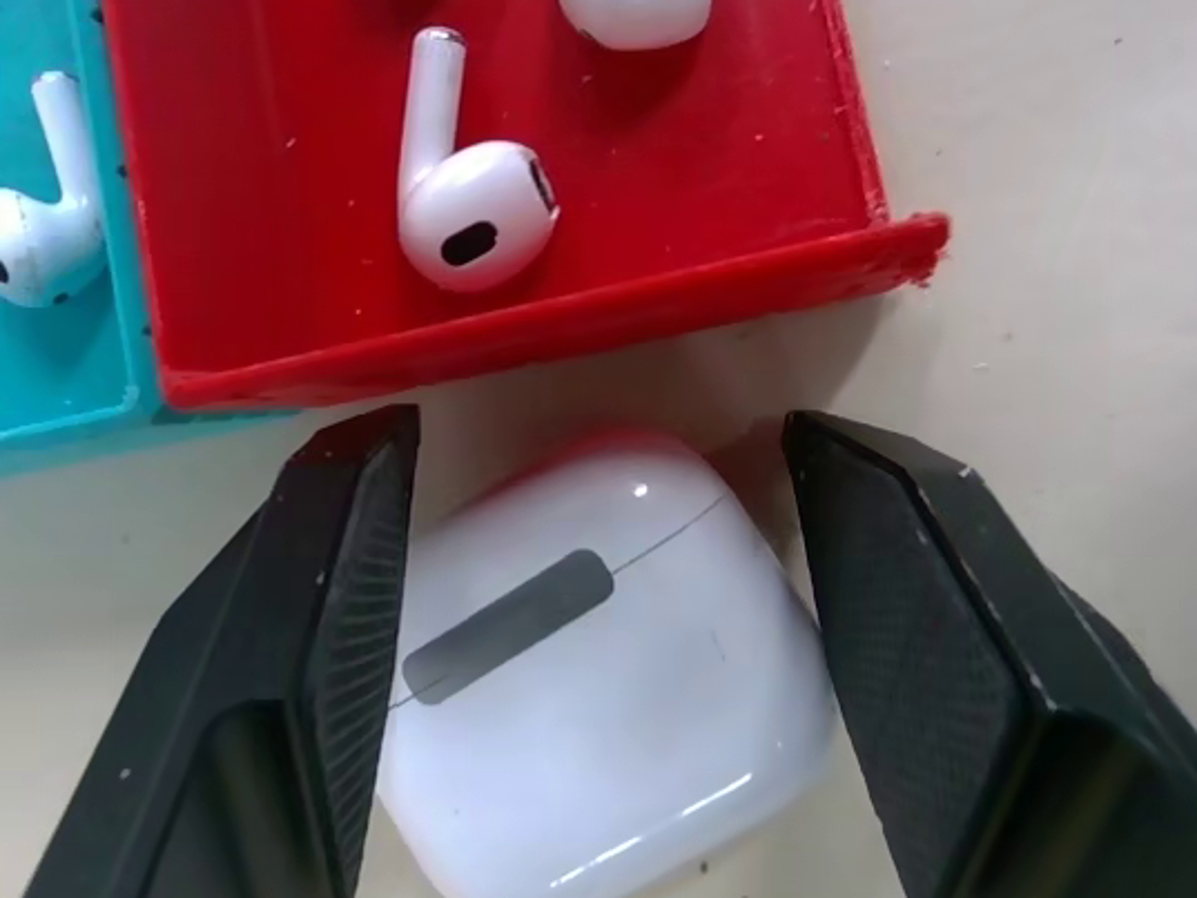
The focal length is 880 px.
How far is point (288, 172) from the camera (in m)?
0.115
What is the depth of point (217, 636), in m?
0.064
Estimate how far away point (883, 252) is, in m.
0.072
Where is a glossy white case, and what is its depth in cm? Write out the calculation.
Location: (665, 723)
Endpoints: (479, 503), (683, 864)
Size in pixels = sqrt((683 - 479)**2 + (864 - 503)**2) = 415 px
True size ~ 4.4 cm
Distance = focal length * true size / size in pixels = 880 * 4.4 / 415 = 9.3 cm
